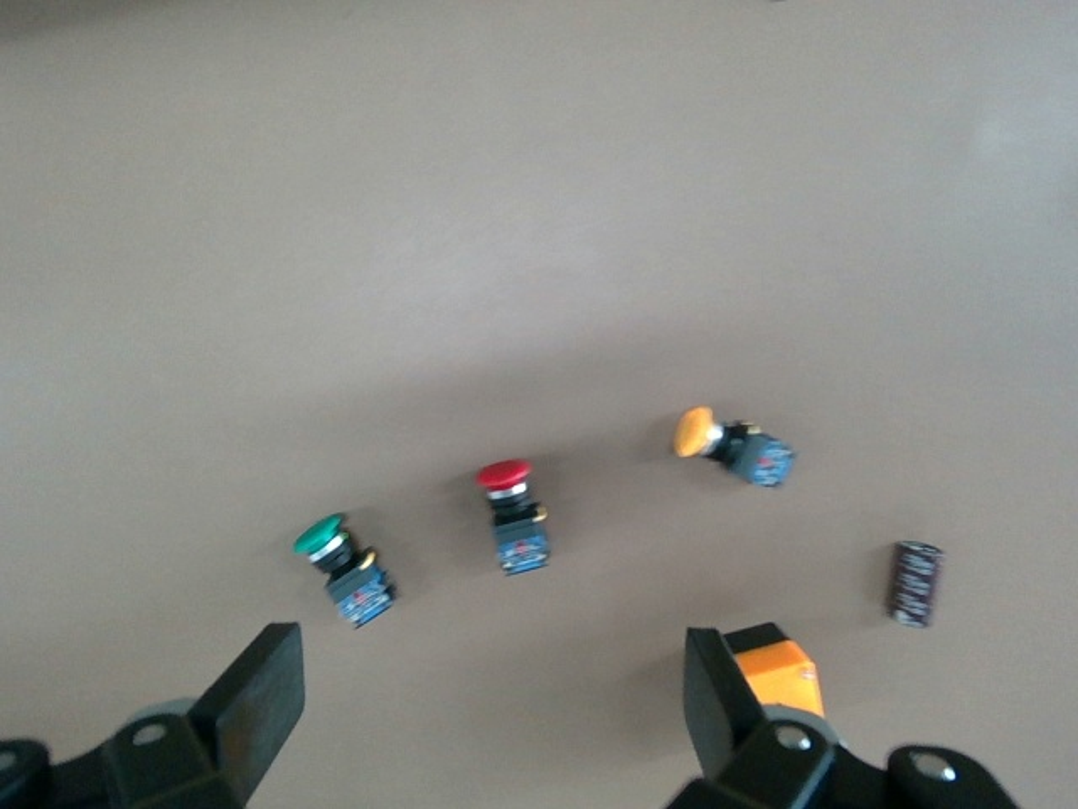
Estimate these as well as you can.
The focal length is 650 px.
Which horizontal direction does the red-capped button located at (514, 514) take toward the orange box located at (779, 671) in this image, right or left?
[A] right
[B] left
[A] right
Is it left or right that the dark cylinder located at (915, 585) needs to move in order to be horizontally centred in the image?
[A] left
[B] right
[A] left
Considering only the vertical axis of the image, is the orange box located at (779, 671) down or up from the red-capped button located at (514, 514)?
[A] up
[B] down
[B] down
